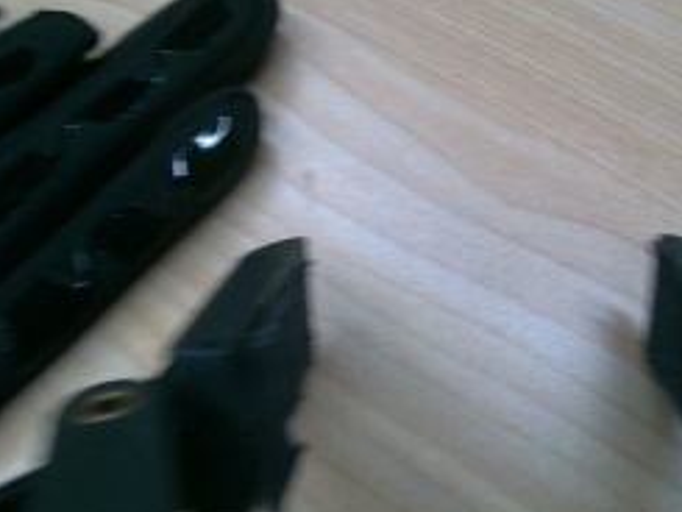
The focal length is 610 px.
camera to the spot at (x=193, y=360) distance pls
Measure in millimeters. ~68 millimeters
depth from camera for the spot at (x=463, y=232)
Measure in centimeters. ~12.0 centimeters
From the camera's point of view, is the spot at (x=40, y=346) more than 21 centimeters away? no
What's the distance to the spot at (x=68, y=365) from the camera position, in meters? ~0.118 meters
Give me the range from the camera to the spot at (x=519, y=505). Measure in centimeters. ~9.6 centimeters
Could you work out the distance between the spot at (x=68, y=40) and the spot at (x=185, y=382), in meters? ~0.099 meters
